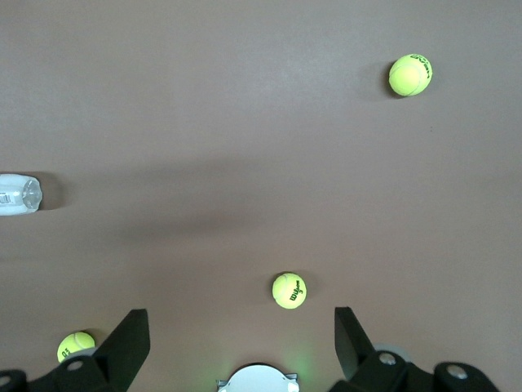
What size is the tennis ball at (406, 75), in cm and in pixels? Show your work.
True span: about 6.5 cm
Endpoints: (389, 75), (431, 75)
Span in pixels = 431 - 389 = 42 px
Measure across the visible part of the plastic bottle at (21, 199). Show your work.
True span: about 6.8 cm
Endpoints: (21, 175), (21, 214)
Span in pixels = 214 - 175 = 39 px
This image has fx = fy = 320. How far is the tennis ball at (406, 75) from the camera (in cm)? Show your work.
Distance from the camera = focal length * true span / span in pixels = 320 * 6.5 / 42 = 49.5 cm
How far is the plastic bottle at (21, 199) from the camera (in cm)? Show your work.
Distance from the camera = focal length * true span / span in pixels = 320 * 6.8 / 39 = 55.8 cm
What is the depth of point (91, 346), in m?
0.657
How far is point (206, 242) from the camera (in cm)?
63.3
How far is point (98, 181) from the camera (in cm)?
59.6
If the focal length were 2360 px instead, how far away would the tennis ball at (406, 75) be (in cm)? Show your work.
Distance from the camera = focal length * true span / span in pixels = 2360 * 6.5 / 42 = 365.2 cm
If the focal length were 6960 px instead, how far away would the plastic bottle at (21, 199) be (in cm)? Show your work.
Distance from the camera = focal length * true span / span in pixels = 6960 * 6.8 / 39 = 1213.5 cm
